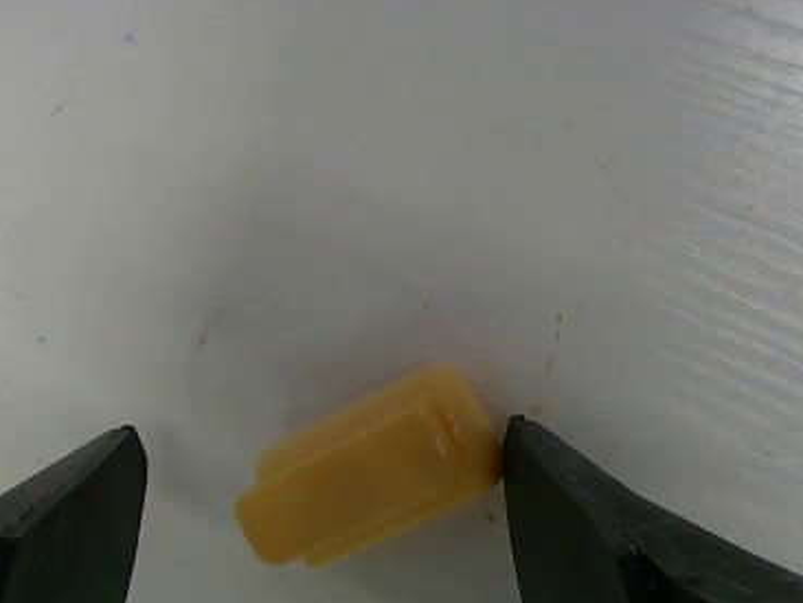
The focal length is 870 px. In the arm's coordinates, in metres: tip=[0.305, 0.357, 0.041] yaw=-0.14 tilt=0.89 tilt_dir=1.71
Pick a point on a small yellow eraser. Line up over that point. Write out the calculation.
Small yellow eraser: pixel (400, 457)
Where the gripper would land: (322, 445)
Gap right in the image ~ 0.014 m
Gap up in the image ~ -0.002 m
Image right, in the arm's axes = (cos(yaw), sin(yaw)) = (cos(-0.14), sin(-0.14)) = (0.990, -0.140)
Image up, in the arm's axes = (-sin(yaw), cos(yaw)) = (0.140, 0.990)
Move = gap right * image right + gap up * image up = 0.014 * (0.990, -0.140) + (-0.002) * (0.140, 0.990) = (0.014, -0.004) m
New position = tip + move = (0.305, 0.357) + (0.014, -0.004) = (0.319, 0.353) m
Length of the move = sqrt(0.014**2 + (-0.004)**2) = 0.015 m
Lined up before moving (within 0.02 m)? 0.015 < 0.02, so yes
